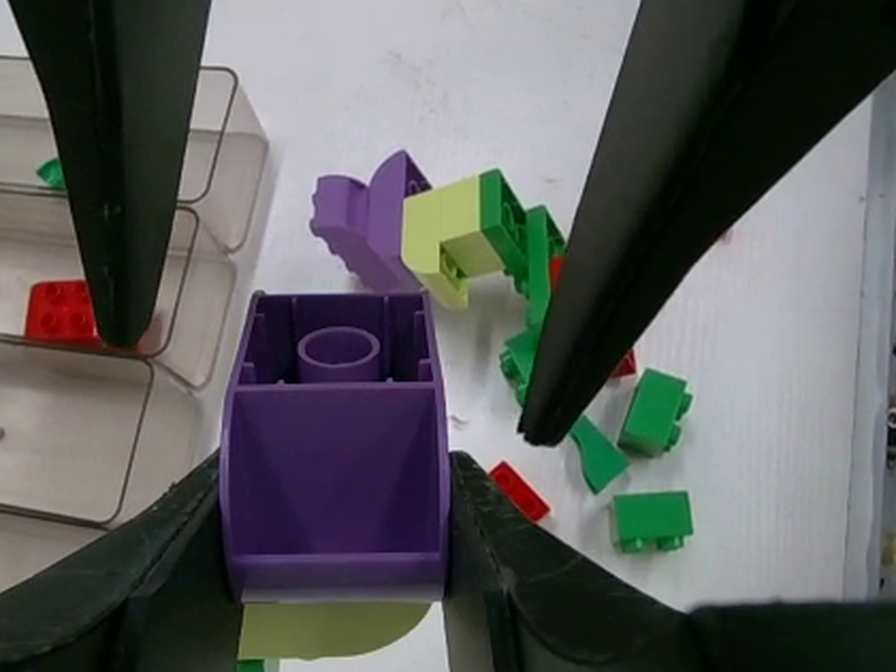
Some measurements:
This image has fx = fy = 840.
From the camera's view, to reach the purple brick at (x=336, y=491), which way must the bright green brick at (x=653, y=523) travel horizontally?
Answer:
left
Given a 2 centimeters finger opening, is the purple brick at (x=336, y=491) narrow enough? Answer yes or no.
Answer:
no
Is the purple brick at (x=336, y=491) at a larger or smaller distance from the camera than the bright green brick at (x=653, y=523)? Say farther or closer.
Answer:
closer
